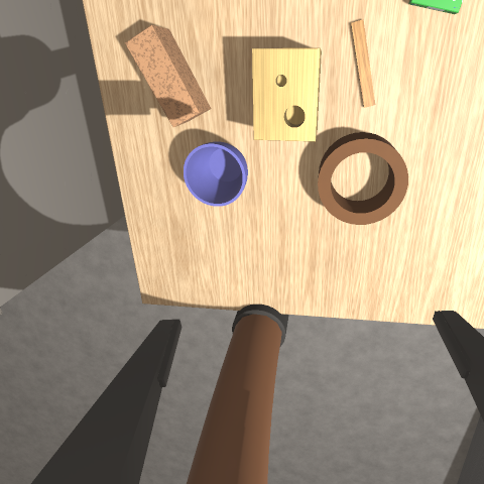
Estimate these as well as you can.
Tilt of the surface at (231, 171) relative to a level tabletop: 0 deg
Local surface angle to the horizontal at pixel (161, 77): 0 deg
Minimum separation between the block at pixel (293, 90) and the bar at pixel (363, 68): 4cm
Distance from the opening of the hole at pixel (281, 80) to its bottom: 1cm
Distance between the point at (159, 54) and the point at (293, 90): 16cm
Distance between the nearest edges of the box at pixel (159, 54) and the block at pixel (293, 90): 7cm
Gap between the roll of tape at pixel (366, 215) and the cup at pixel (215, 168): 9cm
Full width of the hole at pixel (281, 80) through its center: 1cm
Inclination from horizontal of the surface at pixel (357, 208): 89 deg
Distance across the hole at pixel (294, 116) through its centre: 2cm
